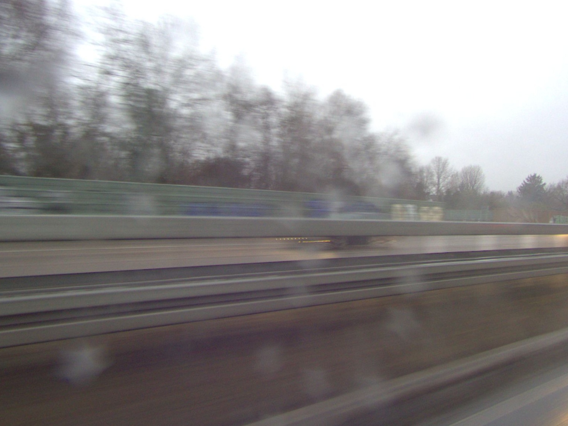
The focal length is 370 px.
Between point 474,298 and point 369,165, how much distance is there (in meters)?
29.3

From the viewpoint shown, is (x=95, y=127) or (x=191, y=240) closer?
(x=191, y=240)

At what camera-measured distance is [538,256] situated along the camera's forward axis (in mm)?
6490

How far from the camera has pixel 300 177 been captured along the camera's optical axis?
25006 millimetres

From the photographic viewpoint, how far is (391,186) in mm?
34131

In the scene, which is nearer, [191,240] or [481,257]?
[191,240]

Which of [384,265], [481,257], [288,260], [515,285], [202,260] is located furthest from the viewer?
[515,285]

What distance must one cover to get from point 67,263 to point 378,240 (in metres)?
3.23

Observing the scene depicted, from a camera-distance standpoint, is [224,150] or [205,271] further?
[224,150]

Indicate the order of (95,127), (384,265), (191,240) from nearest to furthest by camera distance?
(191,240) → (384,265) → (95,127)

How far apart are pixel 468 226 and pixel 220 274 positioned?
12.4 feet

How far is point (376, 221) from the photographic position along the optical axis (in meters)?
4.43

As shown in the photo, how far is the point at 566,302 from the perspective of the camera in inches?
249

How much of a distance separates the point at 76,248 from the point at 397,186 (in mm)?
33324

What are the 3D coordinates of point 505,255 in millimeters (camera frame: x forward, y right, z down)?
(6472, 3719, 683)

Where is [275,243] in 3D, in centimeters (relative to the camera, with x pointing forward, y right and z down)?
(377, -9, 29)

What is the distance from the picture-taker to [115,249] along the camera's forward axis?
2.81 meters

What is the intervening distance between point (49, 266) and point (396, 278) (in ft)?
11.8

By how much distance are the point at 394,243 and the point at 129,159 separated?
19.3 metres

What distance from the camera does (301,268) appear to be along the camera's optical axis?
13.3 ft

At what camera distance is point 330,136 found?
23.8m

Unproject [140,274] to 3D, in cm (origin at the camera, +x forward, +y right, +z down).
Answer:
(349, -137, 56)

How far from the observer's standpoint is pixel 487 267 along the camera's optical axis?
5.58 m
